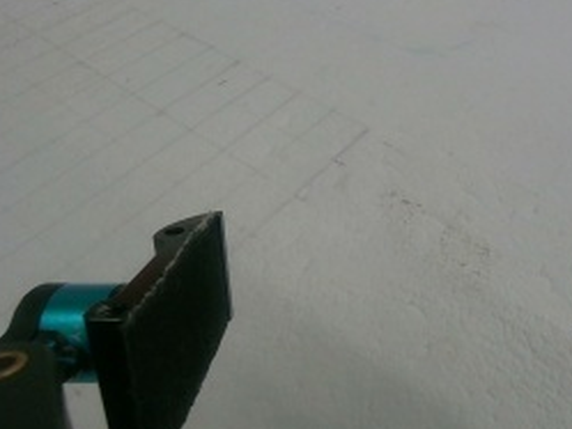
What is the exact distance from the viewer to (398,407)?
0.456 feet

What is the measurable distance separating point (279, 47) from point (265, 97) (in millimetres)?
41

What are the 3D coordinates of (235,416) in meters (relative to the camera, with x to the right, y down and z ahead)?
(-0.014, 0.057, 0.143)

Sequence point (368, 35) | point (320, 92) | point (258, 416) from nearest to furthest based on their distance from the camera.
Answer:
point (258, 416), point (320, 92), point (368, 35)

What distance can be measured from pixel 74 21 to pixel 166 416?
0.853ft

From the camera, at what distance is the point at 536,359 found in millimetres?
144

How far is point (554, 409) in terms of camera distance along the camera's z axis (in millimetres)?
134

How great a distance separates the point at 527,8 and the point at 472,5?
0.105ft

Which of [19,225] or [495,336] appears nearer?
[495,336]

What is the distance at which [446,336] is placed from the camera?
15.1 cm

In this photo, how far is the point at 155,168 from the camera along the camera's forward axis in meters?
0.207

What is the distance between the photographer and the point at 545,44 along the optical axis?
246 mm

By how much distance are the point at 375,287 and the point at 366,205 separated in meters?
0.036

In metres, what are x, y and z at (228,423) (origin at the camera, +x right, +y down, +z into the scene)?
(-0.015, 0.058, 0.142)

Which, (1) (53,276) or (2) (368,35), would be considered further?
(2) (368,35)

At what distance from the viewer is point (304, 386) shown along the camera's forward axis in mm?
146

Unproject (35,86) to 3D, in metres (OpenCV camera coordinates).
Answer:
(-0.113, -0.059, 0.246)

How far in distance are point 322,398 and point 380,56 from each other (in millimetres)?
172

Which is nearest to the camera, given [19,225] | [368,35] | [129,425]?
[129,425]

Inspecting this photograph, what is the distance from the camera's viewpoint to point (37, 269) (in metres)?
0.180

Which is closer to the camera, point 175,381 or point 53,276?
point 175,381

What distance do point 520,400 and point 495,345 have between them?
1.8cm

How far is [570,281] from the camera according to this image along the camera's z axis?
15.9 centimetres
